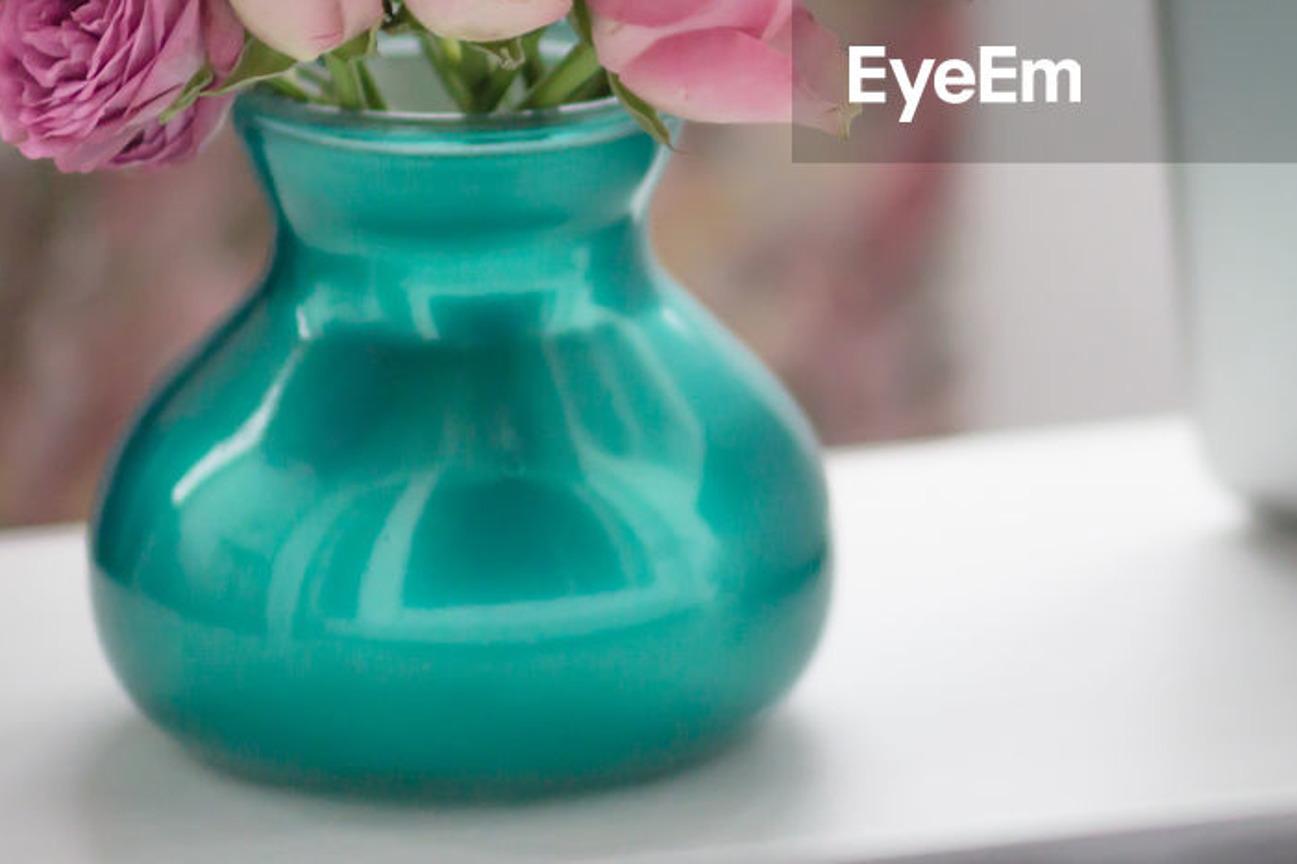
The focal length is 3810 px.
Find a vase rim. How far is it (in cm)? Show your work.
Location: (433, 121)
Edge pixels: (239, 115), (637, 126)
Size in the image = √((637 - 239)² + (126 - 115)²) = 398 px
Real size ≈ 8.2 cm
Depth = focal length × real size / size in the image = 3810 × 8.2 / 398 = 78.5 cm
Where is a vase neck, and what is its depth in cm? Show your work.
Location: (450, 213)
Edge pixels: (269, 198), (644, 217)
Size in the image = √((644 - 269)² + (217 - 198)²) = 375 px
Real size ≈ 7.9 cm
Depth = focal length × real size / size in the image = 3810 × 7.9 / 375 = 80.3 cm
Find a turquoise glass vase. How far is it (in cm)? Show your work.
Location: (459, 478)
Edge pixels: (167, 728), (679, 287)
Size in the image = √((679 - 167)² + (728 - 287)²) = 676 px
Real size ≈ 14.1 cm
Depth = focal length × real size / size in the image = 3810 × 14.1 / 676 = 79.5 cm
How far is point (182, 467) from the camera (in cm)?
80.1
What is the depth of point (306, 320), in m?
0.81
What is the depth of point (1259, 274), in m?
0.95
